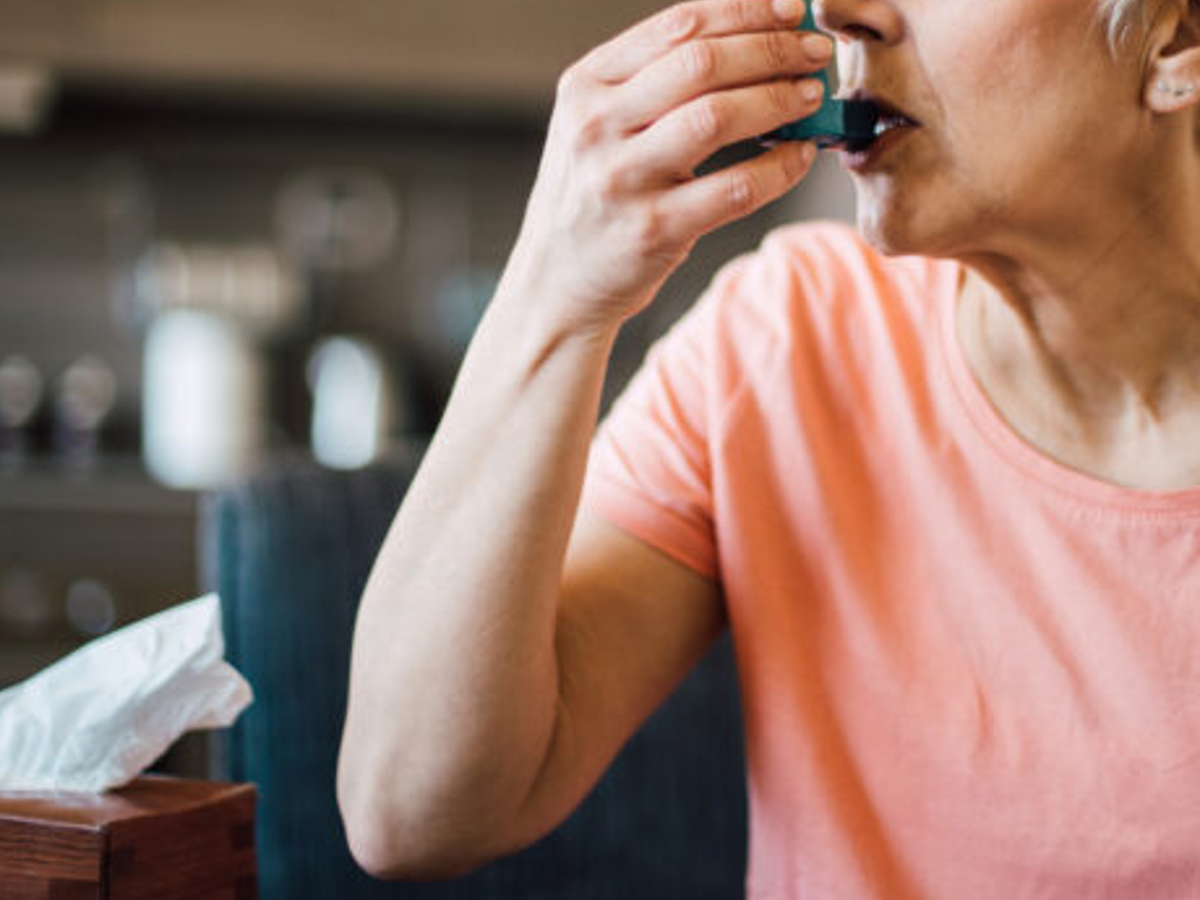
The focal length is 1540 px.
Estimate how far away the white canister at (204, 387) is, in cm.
310.0
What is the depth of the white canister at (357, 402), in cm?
324.2
